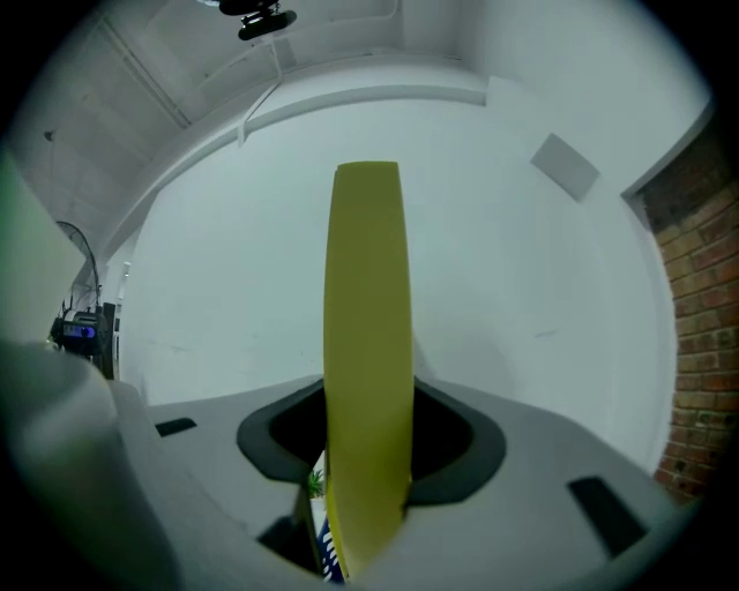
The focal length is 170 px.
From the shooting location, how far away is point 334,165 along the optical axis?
1.481 feet

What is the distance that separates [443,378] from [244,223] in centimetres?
65.8

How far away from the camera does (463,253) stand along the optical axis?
0.35m

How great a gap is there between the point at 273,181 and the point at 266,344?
19.74 inches

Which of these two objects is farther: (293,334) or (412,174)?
(412,174)

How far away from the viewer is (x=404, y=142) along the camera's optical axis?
0.45 meters

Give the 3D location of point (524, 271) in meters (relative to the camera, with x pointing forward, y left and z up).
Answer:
(0.324, -0.355, 0.051)

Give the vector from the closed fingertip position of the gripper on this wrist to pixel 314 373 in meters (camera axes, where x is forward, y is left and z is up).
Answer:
(0.218, 0.107, -0.108)

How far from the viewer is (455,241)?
14.06 inches

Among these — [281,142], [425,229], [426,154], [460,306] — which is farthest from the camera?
[281,142]

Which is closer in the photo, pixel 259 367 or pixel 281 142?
pixel 259 367

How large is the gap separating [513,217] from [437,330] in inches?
14.28

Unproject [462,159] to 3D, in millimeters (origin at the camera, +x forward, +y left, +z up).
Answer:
(413, -276, 404)

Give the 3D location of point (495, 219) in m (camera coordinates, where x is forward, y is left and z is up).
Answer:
(0.359, -0.310, 0.183)

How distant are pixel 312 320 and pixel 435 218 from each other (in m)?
0.36

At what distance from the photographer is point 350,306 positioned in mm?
82

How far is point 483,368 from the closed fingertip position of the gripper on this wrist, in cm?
30.9

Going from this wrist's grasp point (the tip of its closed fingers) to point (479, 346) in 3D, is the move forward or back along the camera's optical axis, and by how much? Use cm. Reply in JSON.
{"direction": "forward", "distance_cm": 19.7}

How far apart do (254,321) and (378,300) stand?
40.1 cm

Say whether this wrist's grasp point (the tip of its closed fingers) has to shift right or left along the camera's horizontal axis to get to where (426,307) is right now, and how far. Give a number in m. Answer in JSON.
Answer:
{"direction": "right", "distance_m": 0.116}

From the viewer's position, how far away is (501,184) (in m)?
0.38

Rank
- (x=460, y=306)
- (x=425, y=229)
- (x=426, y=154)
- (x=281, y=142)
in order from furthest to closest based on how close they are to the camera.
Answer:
(x=281, y=142) > (x=426, y=154) > (x=425, y=229) > (x=460, y=306)

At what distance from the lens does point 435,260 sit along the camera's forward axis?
13.86 inches

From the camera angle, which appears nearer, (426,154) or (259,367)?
(259,367)

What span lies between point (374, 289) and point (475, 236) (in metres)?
0.38

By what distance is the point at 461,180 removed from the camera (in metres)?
0.40

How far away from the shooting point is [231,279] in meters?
0.40
